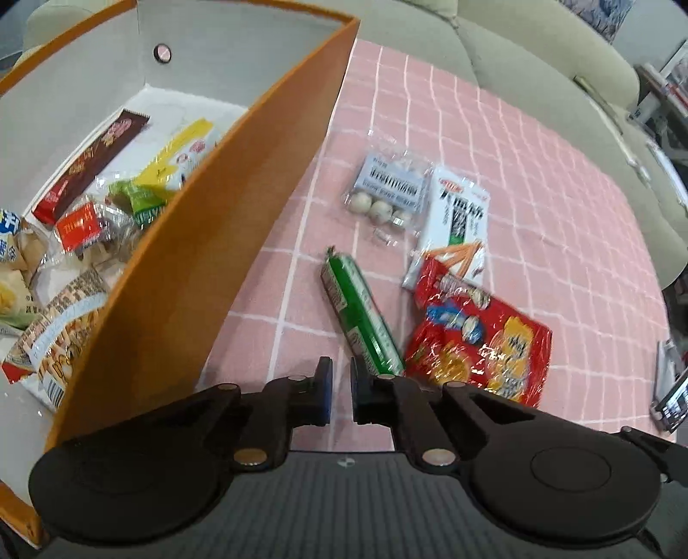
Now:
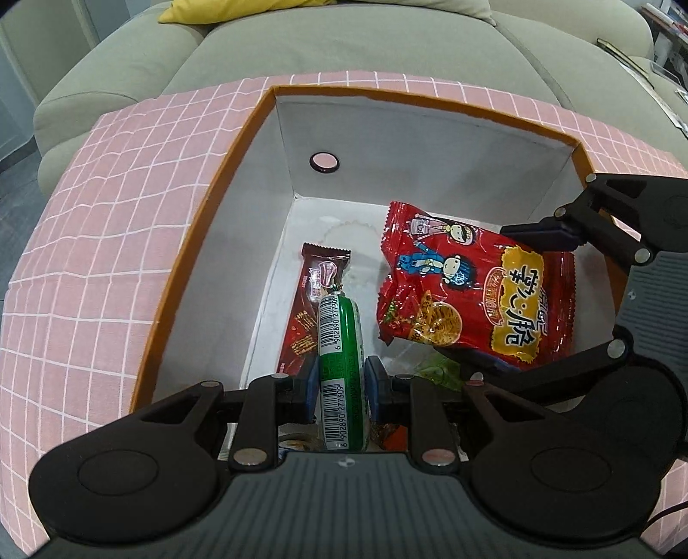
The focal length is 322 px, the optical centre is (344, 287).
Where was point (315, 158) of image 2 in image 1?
[157, 50]
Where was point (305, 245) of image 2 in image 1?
[123, 111]
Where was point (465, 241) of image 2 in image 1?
moved
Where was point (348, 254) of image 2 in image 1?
[147, 120]
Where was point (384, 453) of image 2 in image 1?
on the gripper
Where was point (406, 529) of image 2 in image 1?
on the gripper
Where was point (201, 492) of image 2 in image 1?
on the gripper
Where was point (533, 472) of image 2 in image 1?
on the gripper
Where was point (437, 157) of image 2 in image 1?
[236, 46]
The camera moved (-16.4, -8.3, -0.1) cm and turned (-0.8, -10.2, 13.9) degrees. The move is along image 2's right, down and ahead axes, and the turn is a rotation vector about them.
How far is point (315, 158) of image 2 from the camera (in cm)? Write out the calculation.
In image 1: (157, 50)
Lens distortion: too large to triangulate
Depth by eye ≈ 23.0 cm
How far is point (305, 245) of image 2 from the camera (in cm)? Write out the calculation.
In image 1: (123, 111)
Lens distortion: too large to triangulate
Depth by eye ≈ 24.0 cm
